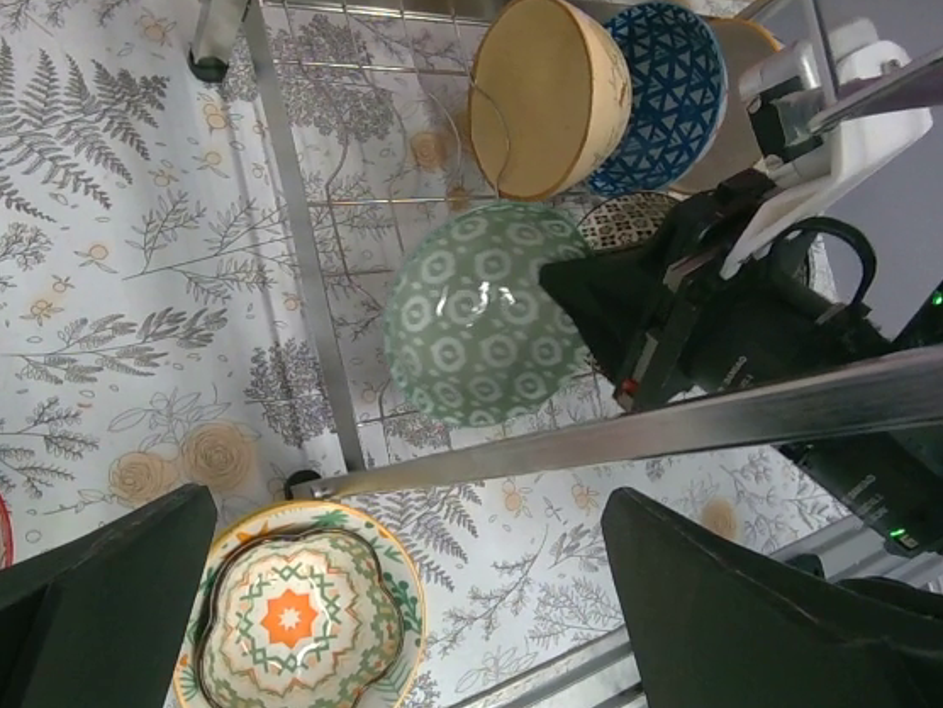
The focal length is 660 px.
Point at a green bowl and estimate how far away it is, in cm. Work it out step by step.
Pixel: (479, 345)
Endpoints: (483, 425), (487, 206)
Size in the image = sqrt((487 - 483)^2 + (425 - 206)^2) = 219 px
Actual size ≈ 11.8 cm
Distance = focal length * actual size / size in the image = 660 * 11.8 / 219 = 35.6 cm
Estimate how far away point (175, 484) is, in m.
0.35
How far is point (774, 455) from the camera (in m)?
0.56
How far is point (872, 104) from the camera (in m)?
0.19
